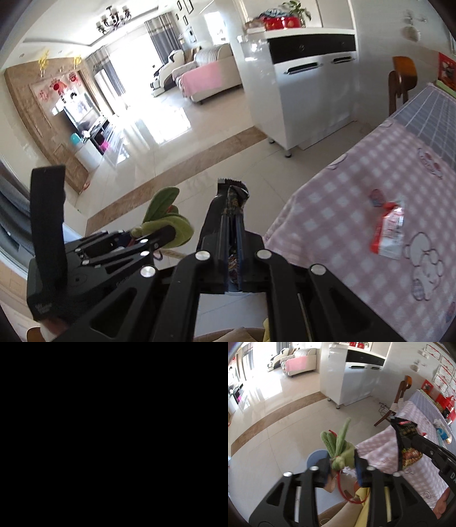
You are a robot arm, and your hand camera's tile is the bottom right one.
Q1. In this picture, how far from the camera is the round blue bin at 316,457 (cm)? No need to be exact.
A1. about 63 cm

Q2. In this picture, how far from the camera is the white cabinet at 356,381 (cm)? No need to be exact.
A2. about 103 cm

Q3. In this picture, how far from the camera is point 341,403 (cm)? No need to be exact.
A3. about 119 cm

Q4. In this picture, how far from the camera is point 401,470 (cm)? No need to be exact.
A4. about 9 cm

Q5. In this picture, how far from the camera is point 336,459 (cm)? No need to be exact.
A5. about 9 cm

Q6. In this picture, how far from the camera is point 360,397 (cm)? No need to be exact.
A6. about 143 cm

